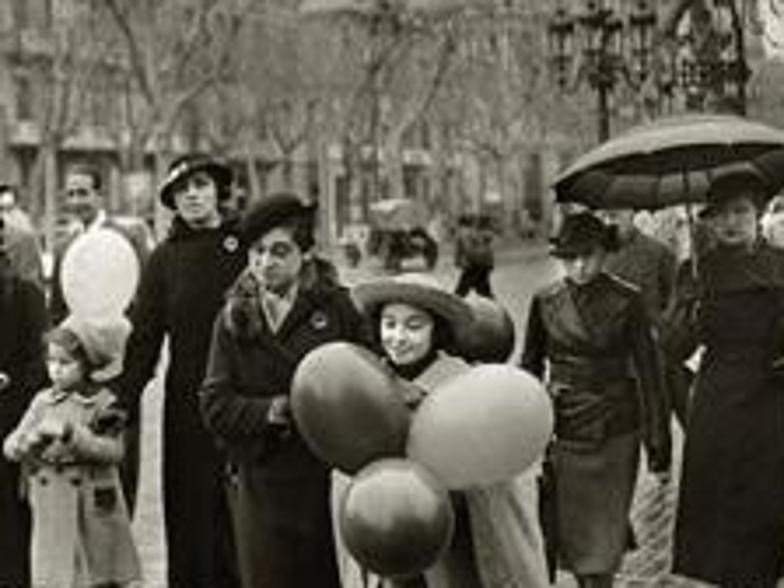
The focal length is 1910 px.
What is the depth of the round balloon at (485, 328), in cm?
536.3
